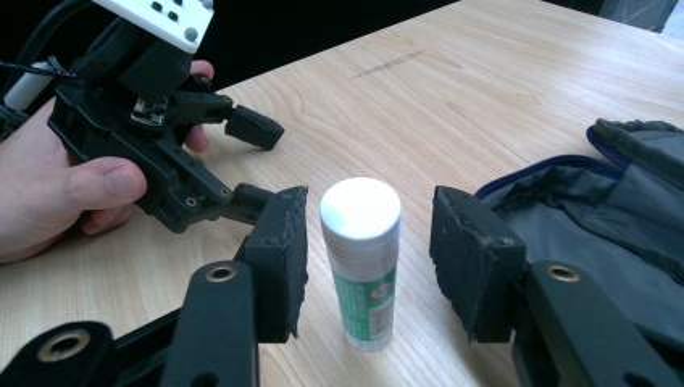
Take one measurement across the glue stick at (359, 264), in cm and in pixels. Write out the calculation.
Actual size ≈ 1.8 cm
Opposite edges: (329, 264), (396, 264)
Size in the image = 396 − 329 = 67 px
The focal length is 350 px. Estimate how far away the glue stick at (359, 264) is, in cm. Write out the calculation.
Depth = focal length × actual size ÷ size in the image = 350 × 1.8 ÷ 67 = 9.4 cm
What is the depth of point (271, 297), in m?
0.074
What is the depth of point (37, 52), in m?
0.190
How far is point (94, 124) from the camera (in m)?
0.163
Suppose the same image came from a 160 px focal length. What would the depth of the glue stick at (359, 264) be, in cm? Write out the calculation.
Depth = focal length × actual size ÷ size in the image = 160 × 1.8 ÷ 67 = 4.3 cm
